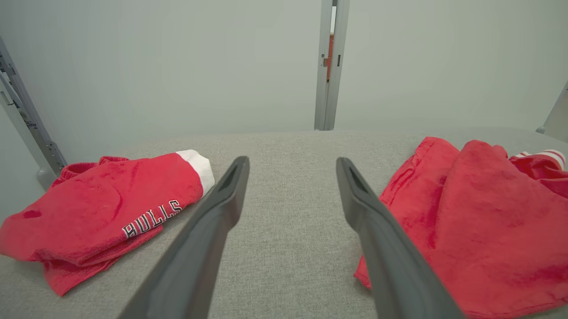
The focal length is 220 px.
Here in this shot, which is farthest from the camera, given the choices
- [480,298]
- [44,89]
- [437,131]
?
[44,89]

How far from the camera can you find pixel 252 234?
0.24 metres

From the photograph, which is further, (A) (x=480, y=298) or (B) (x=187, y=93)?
(B) (x=187, y=93)

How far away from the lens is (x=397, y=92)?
0.75 metres

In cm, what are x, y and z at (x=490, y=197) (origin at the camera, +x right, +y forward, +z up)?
(23.6, 23.6, -5.1)

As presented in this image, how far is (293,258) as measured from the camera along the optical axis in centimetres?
21.5

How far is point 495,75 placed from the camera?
2.438 ft

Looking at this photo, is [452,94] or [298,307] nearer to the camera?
[298,307]

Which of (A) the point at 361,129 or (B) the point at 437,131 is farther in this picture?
(A) the point at 361,129

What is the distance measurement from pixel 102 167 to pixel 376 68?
29.83 inches

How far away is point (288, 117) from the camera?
0.77m

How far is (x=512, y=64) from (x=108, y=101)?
4.627 ft

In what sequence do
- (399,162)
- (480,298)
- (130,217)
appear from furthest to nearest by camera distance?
(399,162) → (130,217) → (480,298)

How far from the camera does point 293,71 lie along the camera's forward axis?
696 mm

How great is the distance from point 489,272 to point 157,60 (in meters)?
0.84

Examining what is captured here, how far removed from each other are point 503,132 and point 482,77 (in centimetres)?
38.1

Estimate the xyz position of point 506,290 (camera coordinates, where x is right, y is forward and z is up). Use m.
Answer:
(0.202, 0.180, -0.125)

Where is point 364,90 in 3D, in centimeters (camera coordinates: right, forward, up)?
(27.9, 74.1, 21.7)

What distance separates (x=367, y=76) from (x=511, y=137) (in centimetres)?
41.1

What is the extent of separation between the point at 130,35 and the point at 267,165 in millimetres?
612

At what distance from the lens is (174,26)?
0.61 metres

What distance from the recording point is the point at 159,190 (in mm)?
261

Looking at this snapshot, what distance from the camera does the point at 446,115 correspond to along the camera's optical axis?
81.1cm
